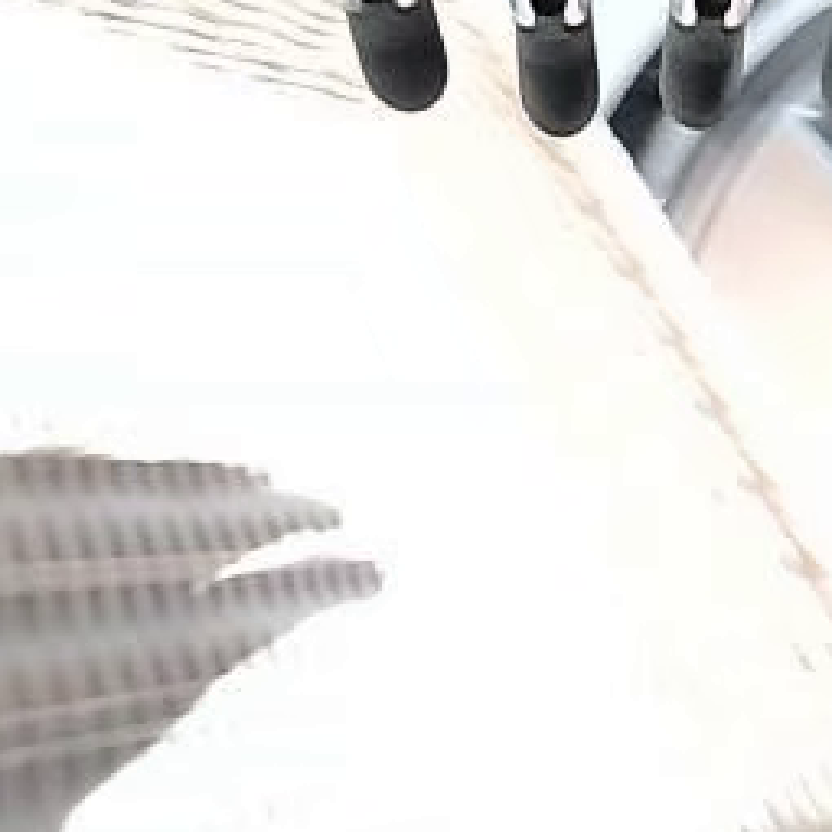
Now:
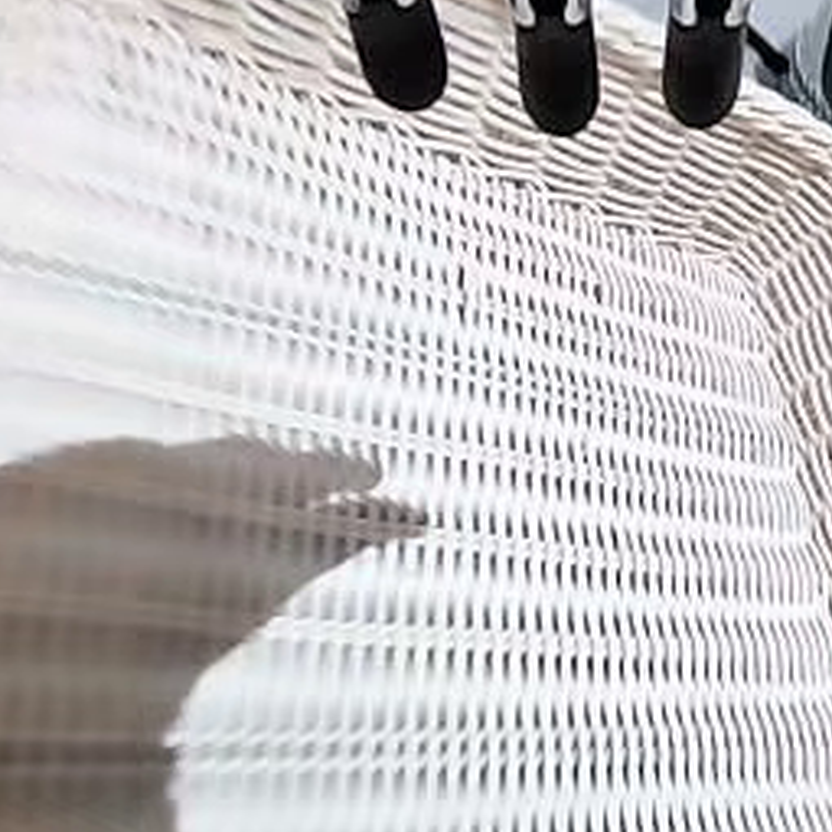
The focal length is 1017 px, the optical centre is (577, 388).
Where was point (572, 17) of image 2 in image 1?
on the gripper
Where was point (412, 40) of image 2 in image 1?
on the gripper
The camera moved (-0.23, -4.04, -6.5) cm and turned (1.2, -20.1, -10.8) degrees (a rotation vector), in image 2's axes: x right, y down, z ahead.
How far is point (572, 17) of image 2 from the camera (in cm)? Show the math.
Same point in image 1: it moves with the camera, so can't triangulate
Depth by eye: about 15.5 cm
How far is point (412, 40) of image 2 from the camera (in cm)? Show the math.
Same point in image 1: it moves with the camera, so can't triangulate
Depth by eye: about 15.3 cm
